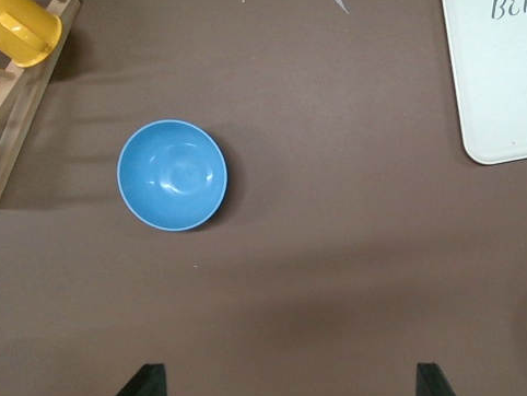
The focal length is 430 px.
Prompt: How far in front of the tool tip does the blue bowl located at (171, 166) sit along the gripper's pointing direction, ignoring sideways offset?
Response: 39.4 centimetres

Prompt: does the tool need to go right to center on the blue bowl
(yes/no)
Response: No

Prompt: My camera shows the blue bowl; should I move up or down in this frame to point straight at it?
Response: Up

